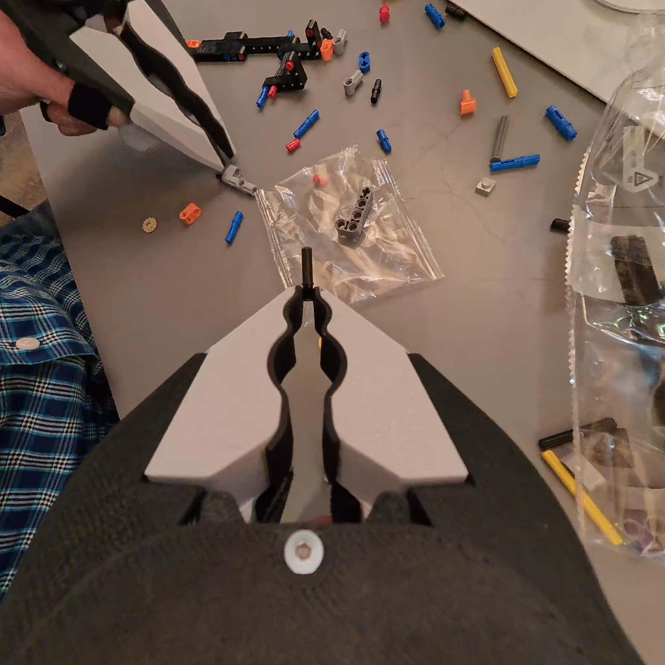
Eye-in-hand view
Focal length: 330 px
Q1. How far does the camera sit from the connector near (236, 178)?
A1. 0.241 m

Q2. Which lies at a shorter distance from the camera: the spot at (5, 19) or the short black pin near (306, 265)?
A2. the short black pin near (306, 265)

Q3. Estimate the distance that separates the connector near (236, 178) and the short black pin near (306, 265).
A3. 0.140 m

